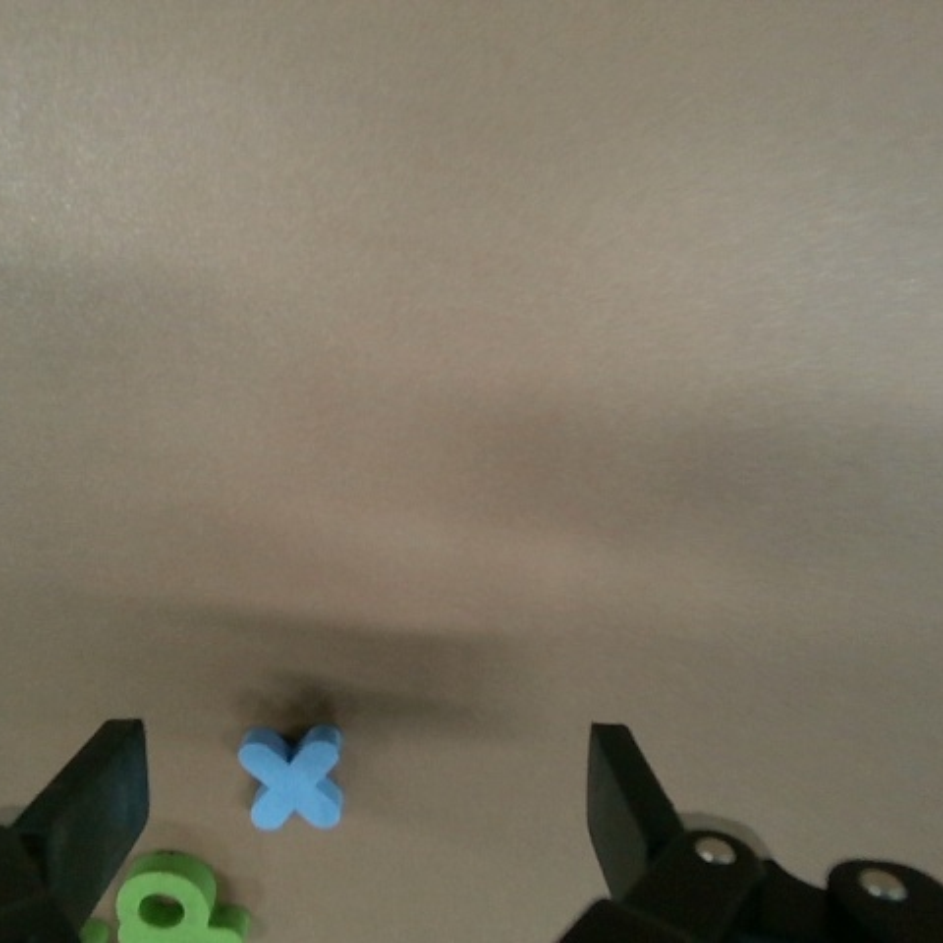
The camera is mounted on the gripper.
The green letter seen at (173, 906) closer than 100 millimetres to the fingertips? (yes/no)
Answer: Yes
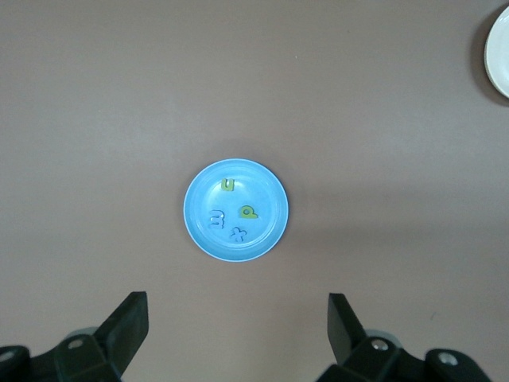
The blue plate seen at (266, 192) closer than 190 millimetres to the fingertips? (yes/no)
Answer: No
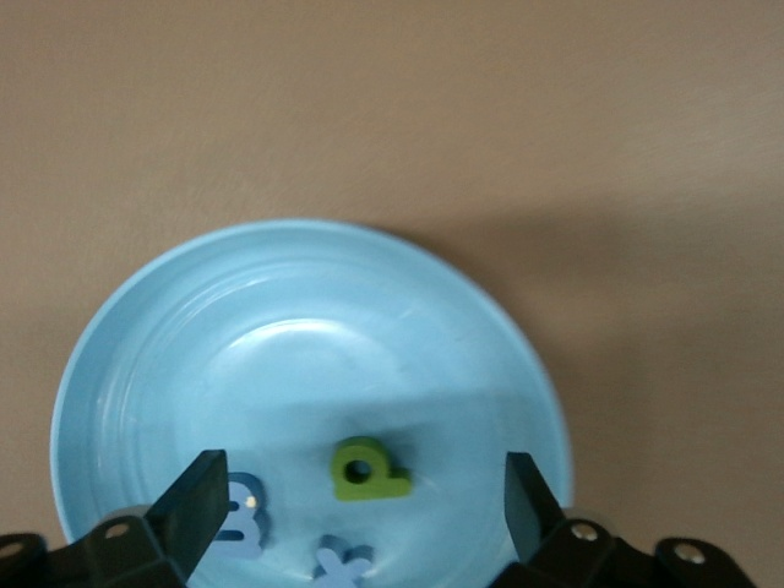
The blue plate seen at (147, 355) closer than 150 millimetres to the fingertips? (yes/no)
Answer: Yes
